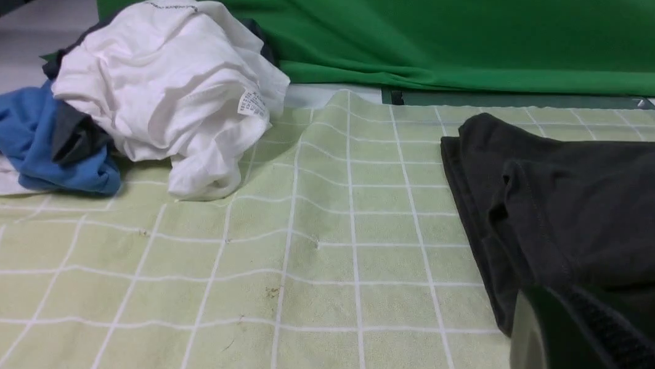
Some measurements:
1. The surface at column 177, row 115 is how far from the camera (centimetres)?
around 44.6 centimetres
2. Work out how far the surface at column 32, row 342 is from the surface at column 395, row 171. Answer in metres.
around 0.291 metres
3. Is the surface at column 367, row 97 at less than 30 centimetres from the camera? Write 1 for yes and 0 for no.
0
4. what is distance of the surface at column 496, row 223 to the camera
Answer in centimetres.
around 37.1 centimetres
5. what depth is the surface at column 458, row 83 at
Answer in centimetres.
around 62.0 centimetres
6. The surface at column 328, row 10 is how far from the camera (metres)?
around 0.604 metres
